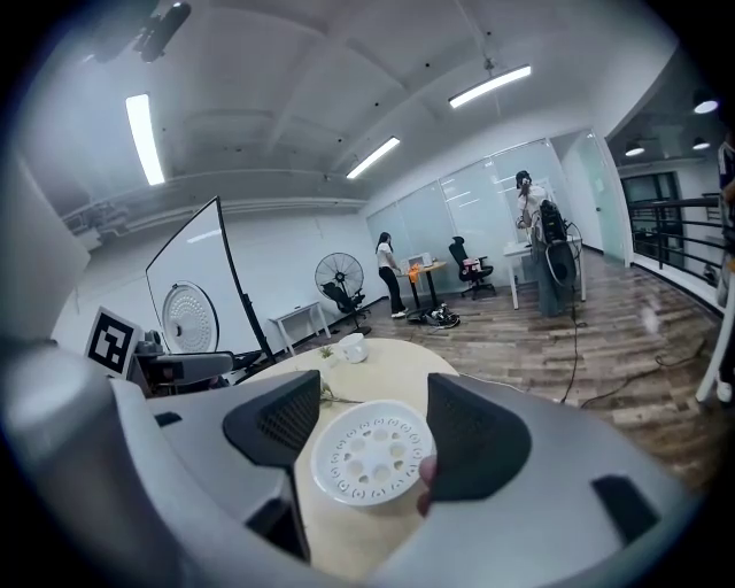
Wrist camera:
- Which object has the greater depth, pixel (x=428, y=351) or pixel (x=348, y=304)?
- pixel (x=348, y=304)
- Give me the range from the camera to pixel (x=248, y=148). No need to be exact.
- about 7 ft
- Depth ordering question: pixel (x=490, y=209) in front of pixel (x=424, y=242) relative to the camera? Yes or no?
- yes
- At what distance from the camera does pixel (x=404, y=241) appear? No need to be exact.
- about 13 ft
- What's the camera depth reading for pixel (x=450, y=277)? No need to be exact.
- about 11 ft
